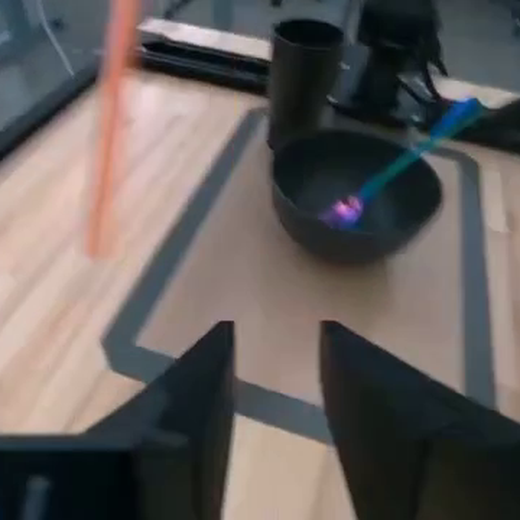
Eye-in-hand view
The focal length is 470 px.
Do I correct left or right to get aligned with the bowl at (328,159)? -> right
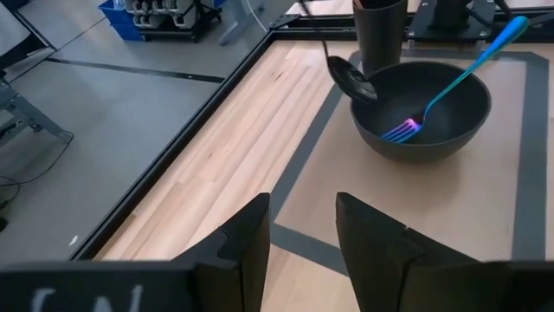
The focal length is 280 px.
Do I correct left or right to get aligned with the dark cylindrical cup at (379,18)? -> right
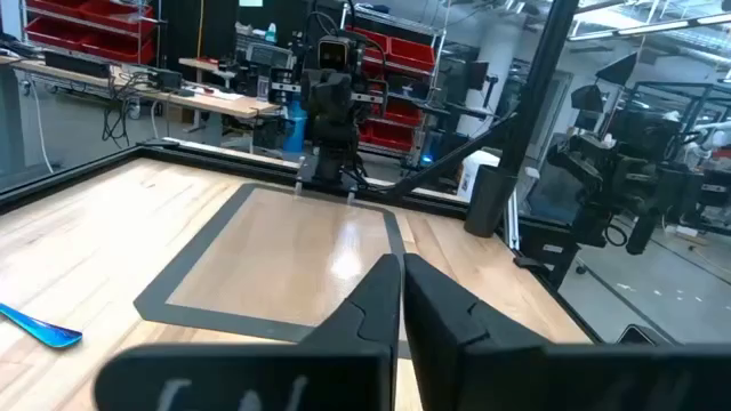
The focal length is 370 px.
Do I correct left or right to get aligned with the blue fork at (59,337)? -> left
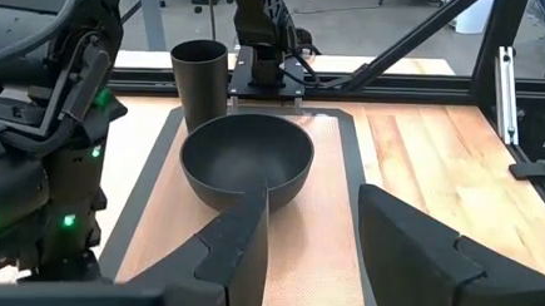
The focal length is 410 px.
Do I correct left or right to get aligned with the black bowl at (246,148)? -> left
